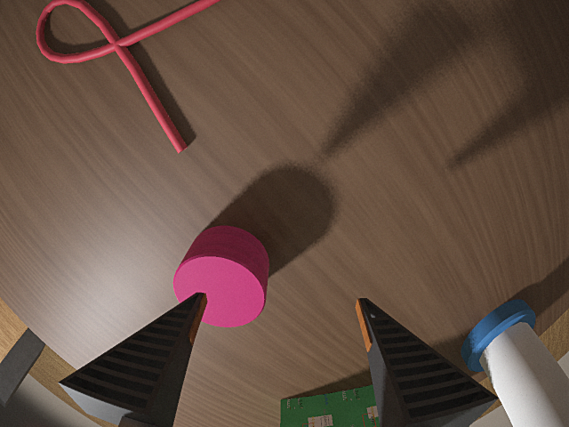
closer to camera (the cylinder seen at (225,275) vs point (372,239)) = cylinder seen at (225,275)
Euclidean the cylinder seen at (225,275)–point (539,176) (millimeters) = 231
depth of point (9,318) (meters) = 0.746
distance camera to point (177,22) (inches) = 4.4
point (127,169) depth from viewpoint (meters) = 0.145
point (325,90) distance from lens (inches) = 5.1
